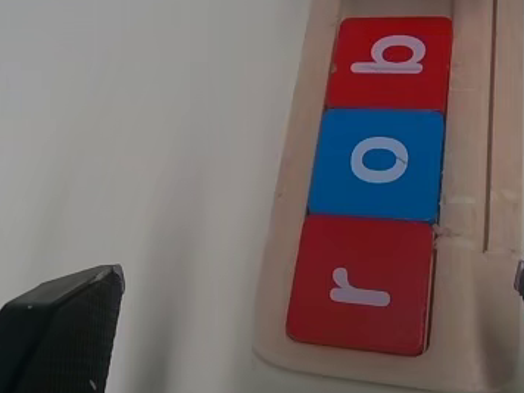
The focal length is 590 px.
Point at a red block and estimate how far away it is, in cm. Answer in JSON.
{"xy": [361, 286], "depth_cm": 12.1}
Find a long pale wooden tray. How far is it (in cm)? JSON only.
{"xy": [470, 355], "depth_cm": 11.9}
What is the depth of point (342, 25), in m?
0.15
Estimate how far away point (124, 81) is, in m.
0.18
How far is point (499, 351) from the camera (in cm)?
11.9
